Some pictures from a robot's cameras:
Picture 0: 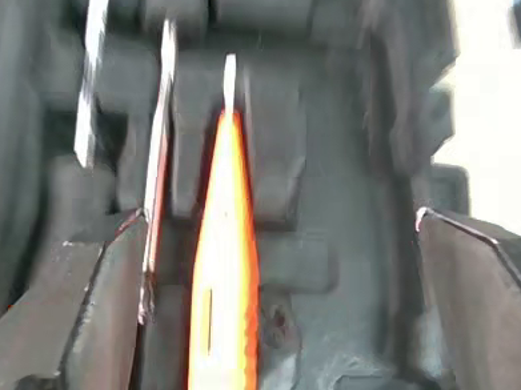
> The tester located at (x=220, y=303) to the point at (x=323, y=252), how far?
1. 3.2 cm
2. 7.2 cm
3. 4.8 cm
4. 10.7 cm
3.
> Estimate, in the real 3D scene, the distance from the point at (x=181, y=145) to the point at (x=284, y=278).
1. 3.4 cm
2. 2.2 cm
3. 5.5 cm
3.
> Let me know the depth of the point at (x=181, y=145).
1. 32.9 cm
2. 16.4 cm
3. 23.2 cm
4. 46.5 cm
2.
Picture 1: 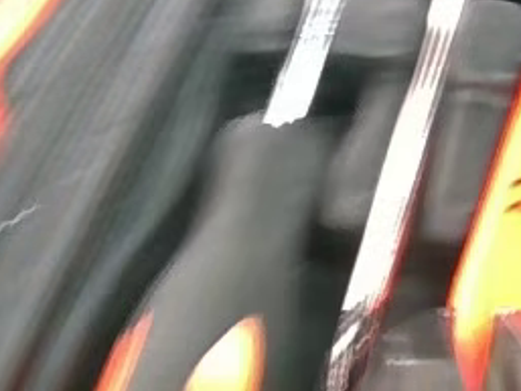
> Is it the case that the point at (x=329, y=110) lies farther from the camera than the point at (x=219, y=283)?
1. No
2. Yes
2.
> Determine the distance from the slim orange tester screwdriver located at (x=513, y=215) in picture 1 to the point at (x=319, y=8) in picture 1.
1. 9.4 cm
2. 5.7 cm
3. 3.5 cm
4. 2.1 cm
2.
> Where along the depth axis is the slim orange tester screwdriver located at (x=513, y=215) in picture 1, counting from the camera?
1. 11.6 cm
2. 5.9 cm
1.
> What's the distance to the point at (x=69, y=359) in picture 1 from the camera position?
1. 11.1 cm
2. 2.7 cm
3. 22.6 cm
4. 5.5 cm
1.
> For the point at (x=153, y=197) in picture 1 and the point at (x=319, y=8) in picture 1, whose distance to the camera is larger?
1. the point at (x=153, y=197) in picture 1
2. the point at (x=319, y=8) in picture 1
2.
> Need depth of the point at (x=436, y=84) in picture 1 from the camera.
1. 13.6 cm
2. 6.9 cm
1.
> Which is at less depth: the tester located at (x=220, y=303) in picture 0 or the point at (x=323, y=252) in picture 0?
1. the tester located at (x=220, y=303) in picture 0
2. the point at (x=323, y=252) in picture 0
1.
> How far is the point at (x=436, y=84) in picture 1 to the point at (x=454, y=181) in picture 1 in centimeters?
1.9 cm.
